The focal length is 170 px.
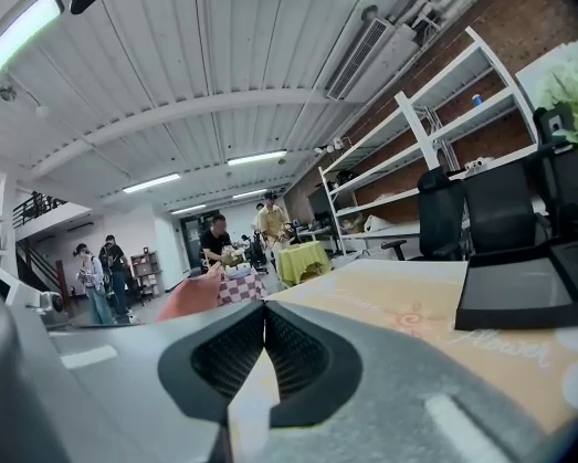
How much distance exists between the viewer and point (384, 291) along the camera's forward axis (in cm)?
38.9

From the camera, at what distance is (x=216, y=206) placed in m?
4.86

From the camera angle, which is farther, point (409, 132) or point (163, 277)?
point (163, 277)

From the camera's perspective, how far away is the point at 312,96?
6.549 ft

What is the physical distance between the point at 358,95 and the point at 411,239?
2.19 metres

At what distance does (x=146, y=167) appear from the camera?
8.033 feet

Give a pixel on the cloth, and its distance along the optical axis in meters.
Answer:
(402, 304), 0.308 meters

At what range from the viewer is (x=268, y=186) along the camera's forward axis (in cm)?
531.4

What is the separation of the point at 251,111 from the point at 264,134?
773 millimetres

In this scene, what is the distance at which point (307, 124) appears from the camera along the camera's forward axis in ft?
9.68

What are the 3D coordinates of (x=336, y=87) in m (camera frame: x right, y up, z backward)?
(0.718, 1.936, -1.807)

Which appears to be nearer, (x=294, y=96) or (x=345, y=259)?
(x=294, y=96)

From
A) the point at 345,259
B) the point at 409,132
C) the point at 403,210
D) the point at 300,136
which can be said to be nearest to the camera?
the point at 409,132

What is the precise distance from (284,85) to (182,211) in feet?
15.05

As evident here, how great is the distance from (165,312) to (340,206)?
3.46m

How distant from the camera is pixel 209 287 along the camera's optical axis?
92.4cm

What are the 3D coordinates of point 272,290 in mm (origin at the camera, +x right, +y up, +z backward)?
(-293, -1095, -3028)

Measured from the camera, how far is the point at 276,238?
263.3 centimetres
